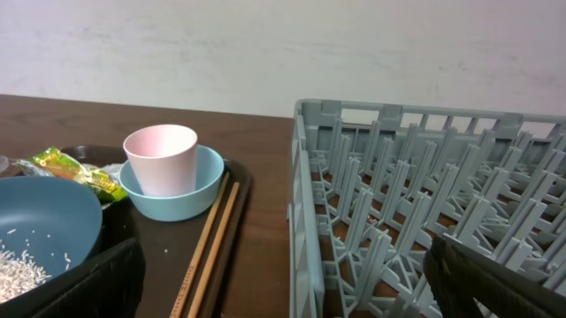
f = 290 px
In which lateral direction, left or right, does the small light-blue bowl near (x=172, y=208) sit relative to the gripper? Relative to my fingers, the small light-blue bowl near (x=172, y=208) is on my left.
sideways offset the snack wrapper near (x=51, y=163) vs gripper
(Unit: mm) No need to be exact. The TCP must translate sideways to align with the snack wrapper near (x=51, y=163), by 272 mm to the left.
What forward advance puts the fingertips level with the snack wrapper near (x=51, y=163) in mm? No need to be exact. The approach-axis offset between the TCP and the snack wrapper near (x=51, y=163) is 229 mm.
Would the gripper still be short of the small light-blue bowl near (x=172, y=208) after advancing 100 mm in the direction it points? (yes/no) Yes.
